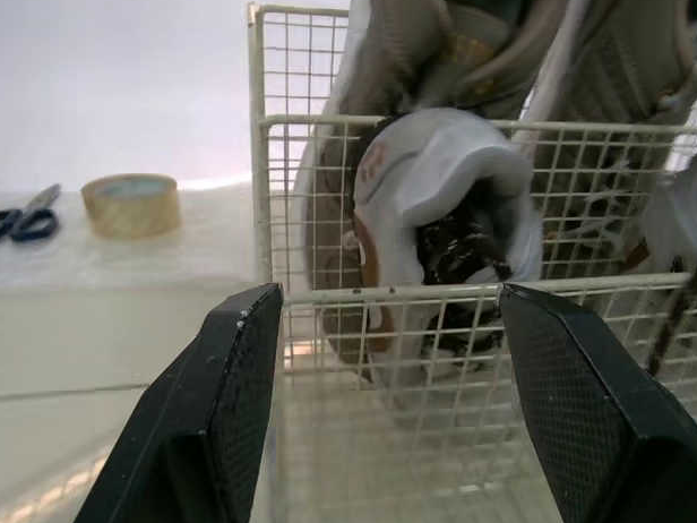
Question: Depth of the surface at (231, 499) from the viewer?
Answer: 66 millimeters

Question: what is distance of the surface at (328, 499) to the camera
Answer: 222 millimeters

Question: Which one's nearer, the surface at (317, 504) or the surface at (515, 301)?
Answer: the surface at (515, 301)

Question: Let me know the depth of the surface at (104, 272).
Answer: 412 millimeters

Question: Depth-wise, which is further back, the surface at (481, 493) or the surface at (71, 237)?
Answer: the surface at (71, 237)

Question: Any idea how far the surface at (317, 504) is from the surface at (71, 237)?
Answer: 405 millimeters

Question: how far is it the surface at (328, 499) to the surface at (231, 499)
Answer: 177 millimeters

